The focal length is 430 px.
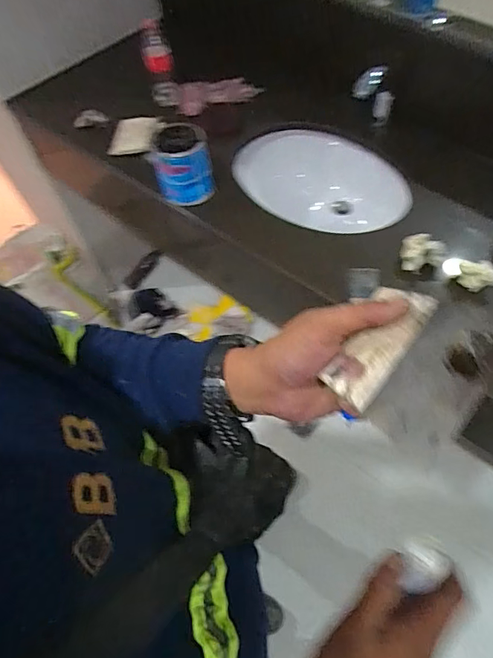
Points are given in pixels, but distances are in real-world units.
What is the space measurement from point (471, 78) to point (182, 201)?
0.725 metres

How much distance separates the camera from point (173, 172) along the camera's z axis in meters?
0.940

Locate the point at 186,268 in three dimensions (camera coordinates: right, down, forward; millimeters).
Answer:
(-237, -261, 1958)

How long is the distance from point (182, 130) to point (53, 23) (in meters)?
0.660

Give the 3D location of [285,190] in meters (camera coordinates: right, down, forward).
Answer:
(0.123, -0.381, 1.211)

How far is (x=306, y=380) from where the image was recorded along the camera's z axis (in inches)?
12.03

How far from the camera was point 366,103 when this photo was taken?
111.5cm

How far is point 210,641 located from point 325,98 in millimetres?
1252

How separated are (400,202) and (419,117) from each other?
0.707 ft

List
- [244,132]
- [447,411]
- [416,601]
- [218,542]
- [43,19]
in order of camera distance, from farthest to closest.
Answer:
[43,19] → [244,132] → [218,542] → [416,601] → [447,411]

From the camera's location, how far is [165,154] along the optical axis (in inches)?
35.80

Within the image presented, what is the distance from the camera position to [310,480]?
147.3 centimetres

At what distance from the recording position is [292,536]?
136.3 centimetres

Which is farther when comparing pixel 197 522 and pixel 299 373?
pixel 197 522

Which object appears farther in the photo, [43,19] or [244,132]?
[43,19]

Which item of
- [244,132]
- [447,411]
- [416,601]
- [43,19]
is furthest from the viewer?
[43,19]

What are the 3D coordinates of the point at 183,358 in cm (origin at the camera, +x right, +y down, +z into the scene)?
(-4.8, 2.6, 37.2)

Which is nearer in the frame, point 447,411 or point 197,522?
point 447,411

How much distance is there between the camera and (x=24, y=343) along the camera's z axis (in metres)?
0.345

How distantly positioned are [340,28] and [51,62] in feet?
2.881

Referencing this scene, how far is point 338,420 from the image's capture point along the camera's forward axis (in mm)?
1580

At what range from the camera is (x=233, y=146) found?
45.00 inches

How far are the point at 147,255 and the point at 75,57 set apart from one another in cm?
72.5
